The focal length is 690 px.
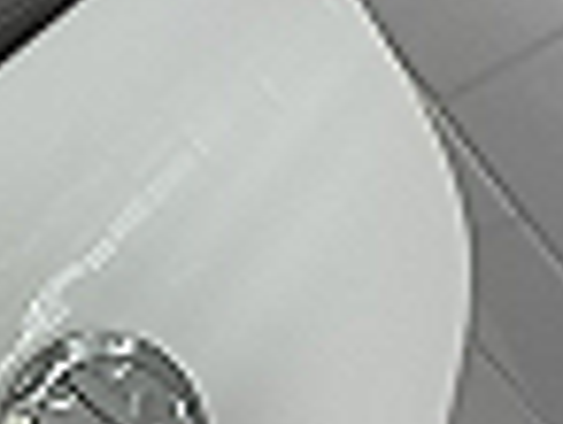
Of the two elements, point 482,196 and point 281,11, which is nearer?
point 281,11

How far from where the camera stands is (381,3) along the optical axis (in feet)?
1.26

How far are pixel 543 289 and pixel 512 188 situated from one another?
68 millimetres

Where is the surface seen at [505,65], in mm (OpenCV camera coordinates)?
(107, -71, 374)

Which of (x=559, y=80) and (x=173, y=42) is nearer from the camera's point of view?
(x=173, y=42)

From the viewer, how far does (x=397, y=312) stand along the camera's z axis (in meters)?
0.28

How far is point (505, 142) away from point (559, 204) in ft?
0.15

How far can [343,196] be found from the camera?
28.7 centimetres

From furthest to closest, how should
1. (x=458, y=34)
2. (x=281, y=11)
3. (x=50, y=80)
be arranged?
(x=458, y=34)
(x=281, y=11)
(x=50, y=80)

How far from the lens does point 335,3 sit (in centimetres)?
32.7

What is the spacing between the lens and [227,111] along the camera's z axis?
0.26 metres

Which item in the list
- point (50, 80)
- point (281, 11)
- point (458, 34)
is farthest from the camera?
point (458, 34)

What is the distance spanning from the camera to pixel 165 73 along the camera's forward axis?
25.1 centimetres

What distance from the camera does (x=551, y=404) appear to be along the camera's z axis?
0.48 metres

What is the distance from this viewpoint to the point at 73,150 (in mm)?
217

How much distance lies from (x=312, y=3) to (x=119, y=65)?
0.11 metres

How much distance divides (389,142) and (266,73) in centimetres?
6.5

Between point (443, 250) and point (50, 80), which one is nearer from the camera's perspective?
point (50, 80)

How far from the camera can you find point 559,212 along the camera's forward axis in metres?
0.40

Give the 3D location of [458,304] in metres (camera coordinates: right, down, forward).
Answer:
(0.071, 0.039, 0.300)

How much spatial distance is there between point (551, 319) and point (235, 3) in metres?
0.28

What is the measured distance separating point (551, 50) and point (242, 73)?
0.17 metres

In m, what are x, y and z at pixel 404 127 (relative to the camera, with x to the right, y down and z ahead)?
(0.052, -0.036, 0.323)
